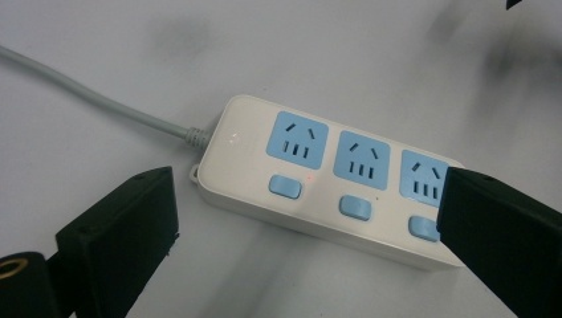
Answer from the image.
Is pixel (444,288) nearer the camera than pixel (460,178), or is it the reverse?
pixel (460,178)
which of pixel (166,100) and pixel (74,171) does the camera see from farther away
pixel (166,100)
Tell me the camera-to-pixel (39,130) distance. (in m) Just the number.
0.189
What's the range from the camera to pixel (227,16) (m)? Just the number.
0.262
